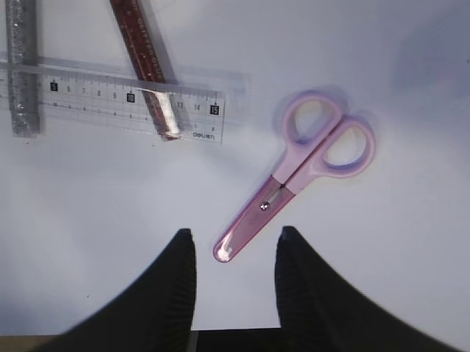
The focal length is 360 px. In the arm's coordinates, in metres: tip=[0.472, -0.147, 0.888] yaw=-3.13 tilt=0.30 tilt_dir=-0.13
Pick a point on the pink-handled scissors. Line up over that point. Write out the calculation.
Pink-handled scissors: at (301, 172)
Going straight down, the gripper lands at: (278, 146)
Offset right in the picture ~ 0.015 m
Offset up in the picture ~ -0.012 m
Picture right, in the arm's axes = (cos(yaw), sin(yaw)) = (cos(-3.13), sin(-3.13)) = (-1.000, -0.012)
Picture up, in the arm's axes = (-sin(yaw), cos(yaw)) = (0.012, -1.000)
Move = offset right * picture right + offset up * picture up = 0.015 * (-1.000, -0.012) + (-0.012) * (0.012, -1.000) = (-0.015, 0.012) m
Target = tip + move = (0.472, -0.147) + (-0.015, 0.012) = (0.457, -0.135) m
Length of the move = sqrt((-0.015)**2 + 0.012**2) = 0.019 m
Lined up before moving (within 0.02 m)? 0.019 < 0.02, so yes
